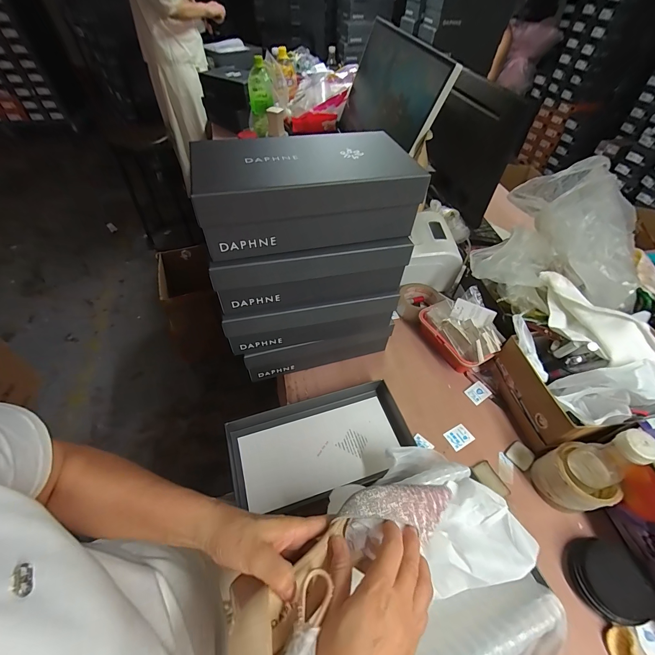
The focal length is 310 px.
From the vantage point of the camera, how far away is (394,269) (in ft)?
1.65

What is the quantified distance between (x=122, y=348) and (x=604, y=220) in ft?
5.70

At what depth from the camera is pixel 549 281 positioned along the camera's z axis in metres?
0.61

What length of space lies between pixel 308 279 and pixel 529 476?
1.646 feet

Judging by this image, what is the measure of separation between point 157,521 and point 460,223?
936mm

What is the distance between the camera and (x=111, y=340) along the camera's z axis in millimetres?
1474

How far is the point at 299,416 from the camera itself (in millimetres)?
589

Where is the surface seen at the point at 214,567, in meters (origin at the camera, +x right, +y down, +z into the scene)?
(-0.152, 0.323, 0.422)

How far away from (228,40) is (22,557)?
2.18 meters

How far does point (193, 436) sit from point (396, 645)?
4.081 ft

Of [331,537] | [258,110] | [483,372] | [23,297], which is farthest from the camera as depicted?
[23,297]

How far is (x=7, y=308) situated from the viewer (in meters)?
1.57

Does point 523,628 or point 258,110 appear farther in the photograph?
point 258,110

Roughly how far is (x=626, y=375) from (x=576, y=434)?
11.4 cm

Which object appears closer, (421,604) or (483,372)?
(421,604)

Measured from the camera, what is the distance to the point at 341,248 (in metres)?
0.46

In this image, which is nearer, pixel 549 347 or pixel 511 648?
pixel 511 648

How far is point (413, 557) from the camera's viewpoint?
0.968 ft

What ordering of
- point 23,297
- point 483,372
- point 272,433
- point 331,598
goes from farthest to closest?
point 23,297
point 483,372
point 272,433
point 331,598

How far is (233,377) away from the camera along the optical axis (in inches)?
52.91

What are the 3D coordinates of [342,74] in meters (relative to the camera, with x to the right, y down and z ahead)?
(0.056, -0.945, 1.167)

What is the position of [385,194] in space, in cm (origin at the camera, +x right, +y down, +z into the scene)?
(7.6, -17.3, 40.9)

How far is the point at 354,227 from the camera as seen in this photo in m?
0.44
